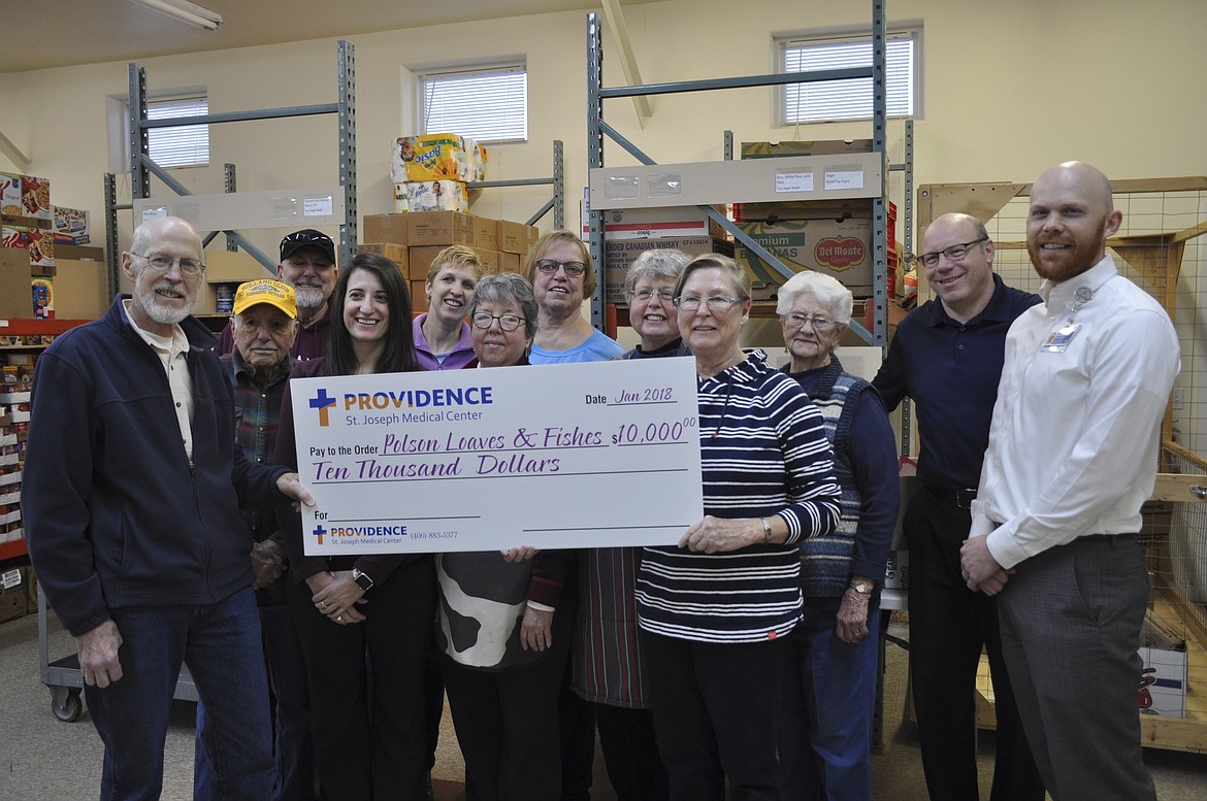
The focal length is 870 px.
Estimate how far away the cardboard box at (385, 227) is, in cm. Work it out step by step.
Edge pixels: (363, 229), (407, 229)
Physical size ≈ 29.7 cm
Apparent size = 407 - 363 = 44 px
Distance from the camera = focal length · physical size / apparent size = 870 · 29.7 / 44 = 587.2 cm
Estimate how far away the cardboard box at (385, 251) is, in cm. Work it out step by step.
Edge pixels: (358, 245), (409, 274)
Physical size ≈ 38.6 cm
Apparent size = √((409 - 358)² + (274 - 245)²) = 59 px
Distance from the camera = focal length · physical size / apparent size = 870 · 38.6 / 59 = 569.2 cm
